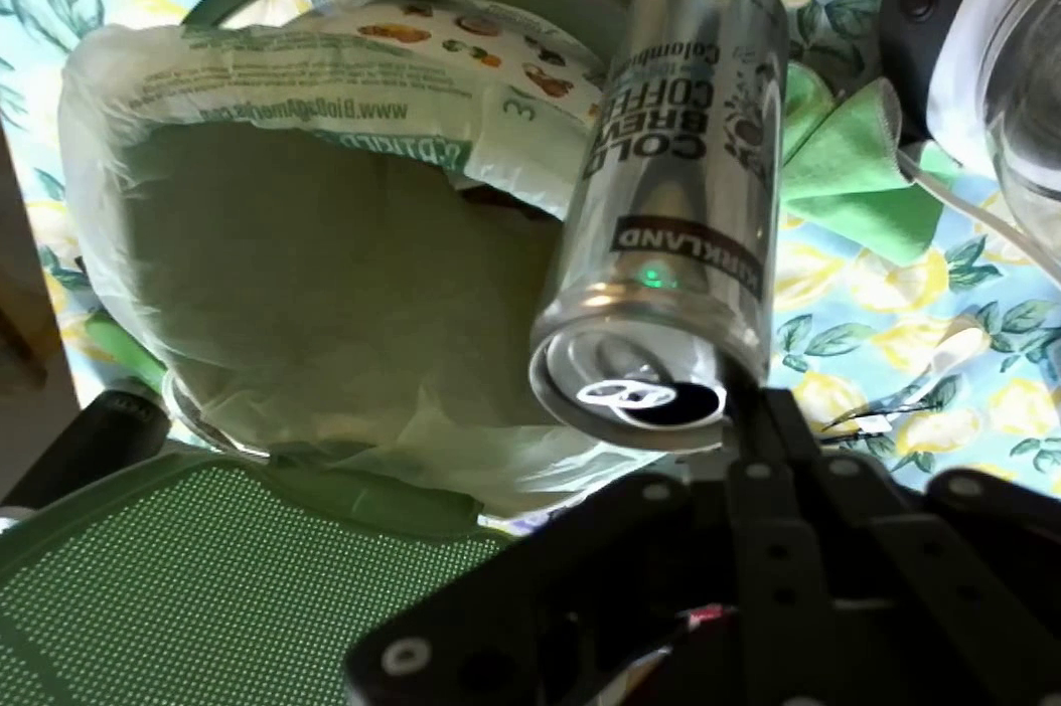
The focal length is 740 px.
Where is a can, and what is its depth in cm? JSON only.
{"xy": [650, 330], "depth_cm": 15.6}
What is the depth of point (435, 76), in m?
0.28
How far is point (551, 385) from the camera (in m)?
0.17
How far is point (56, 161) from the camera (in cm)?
56.6
